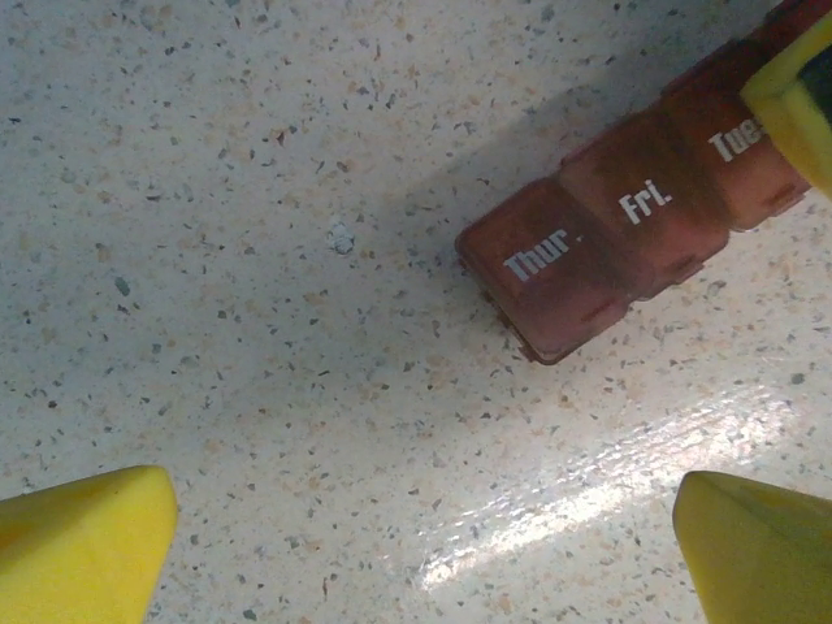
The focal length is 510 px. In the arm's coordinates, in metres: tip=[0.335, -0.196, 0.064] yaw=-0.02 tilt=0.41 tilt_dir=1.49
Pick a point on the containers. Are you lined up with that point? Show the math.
Containers: pixel (611, 247)
Spot straight below the gripper: (419, 417)
Gap right in the image ≈ 0.045 m
Gap up in the image ≈ 0.048 m
Image right, in the arm's axes = (cos(yaw), sin(yaw)) = (cos(-0.02), sin(-0.02)) = (1.000, -0.020)
Image up, in the arm's axes = (-sin(yaw), cos(yaw)) = (0.020, 1.000)
Move = gap right · image right + gap up · image up = 0.045 · (1.000, -0.020) + 0.048 · (0.020, 1.000) = (0.046, 0.047) m
New position = tip + move = (0.335, -0.196) + (0.046, 0.047) = (0.381, -0.149) m
Distance to move = √(0.046² + 0.047²) = 0.066 m
Lined up (within 0.02 m)? 0.066 ≥ 0.02, so no
